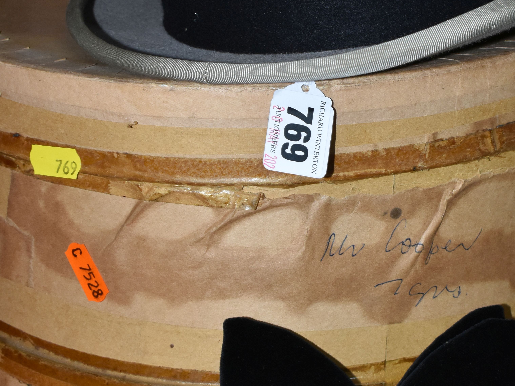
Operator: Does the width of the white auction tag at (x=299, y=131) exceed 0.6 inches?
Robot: yes
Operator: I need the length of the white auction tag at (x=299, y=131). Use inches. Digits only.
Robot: 1.7
